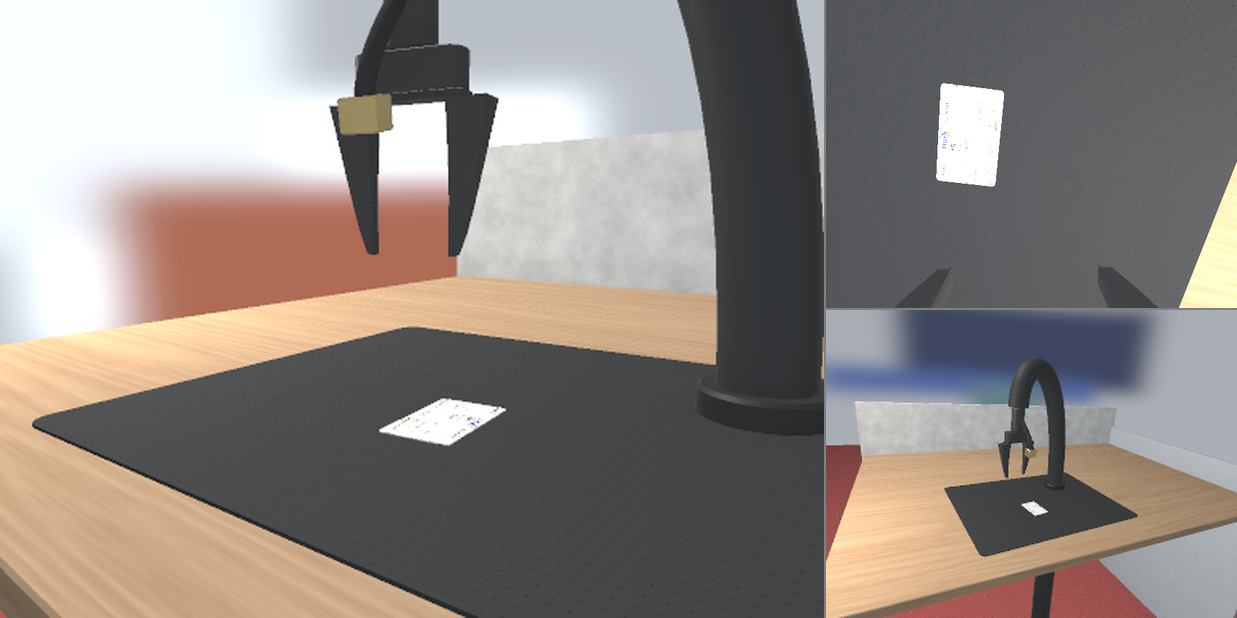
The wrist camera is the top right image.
Q: Could you estimate how far the card @ column 968, row 134 is from the camera, in m?
A: 0.190
Q: Is point column 1051, row 203 more than 0.15 metres from where the picture was taken?
A: yes
Q: Let me know the depth of point column 1014, row 158. (Unit: m)
A: 0.195
Q: From the card @ column 968, row 134, how far is point column 929, row 188, in m?
A: 0.063
